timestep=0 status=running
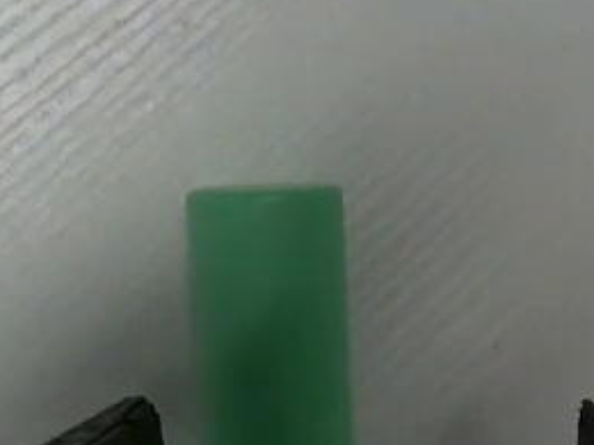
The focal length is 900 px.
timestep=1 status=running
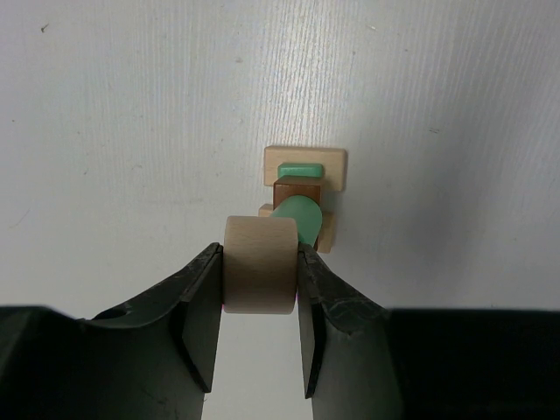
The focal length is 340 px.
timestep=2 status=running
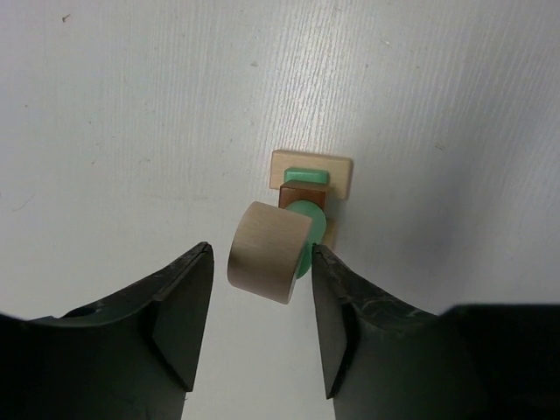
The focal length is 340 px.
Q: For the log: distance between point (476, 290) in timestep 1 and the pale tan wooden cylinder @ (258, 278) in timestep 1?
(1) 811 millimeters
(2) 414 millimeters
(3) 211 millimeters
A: 3
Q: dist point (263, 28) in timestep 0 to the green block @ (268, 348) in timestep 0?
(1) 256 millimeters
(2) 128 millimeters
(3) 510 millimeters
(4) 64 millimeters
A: 4
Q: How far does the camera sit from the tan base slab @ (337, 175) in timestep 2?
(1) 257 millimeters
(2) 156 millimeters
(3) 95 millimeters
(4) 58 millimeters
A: 1
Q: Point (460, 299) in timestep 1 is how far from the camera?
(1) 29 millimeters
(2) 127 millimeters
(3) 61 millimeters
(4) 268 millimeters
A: 4
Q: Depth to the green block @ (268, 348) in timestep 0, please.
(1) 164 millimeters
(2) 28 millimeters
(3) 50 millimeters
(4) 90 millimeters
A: 1
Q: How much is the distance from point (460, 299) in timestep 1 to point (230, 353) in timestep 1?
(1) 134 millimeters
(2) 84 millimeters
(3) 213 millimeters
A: 3
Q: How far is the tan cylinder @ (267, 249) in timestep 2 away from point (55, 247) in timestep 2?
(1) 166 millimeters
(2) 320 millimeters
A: 2
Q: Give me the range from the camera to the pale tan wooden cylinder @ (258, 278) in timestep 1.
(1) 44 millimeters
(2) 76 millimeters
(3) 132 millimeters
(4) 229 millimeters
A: 3
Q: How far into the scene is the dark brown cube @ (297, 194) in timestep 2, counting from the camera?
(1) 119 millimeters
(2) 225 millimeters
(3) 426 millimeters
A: 2
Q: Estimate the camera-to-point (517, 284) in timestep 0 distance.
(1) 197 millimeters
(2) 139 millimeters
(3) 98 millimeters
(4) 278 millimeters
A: 1
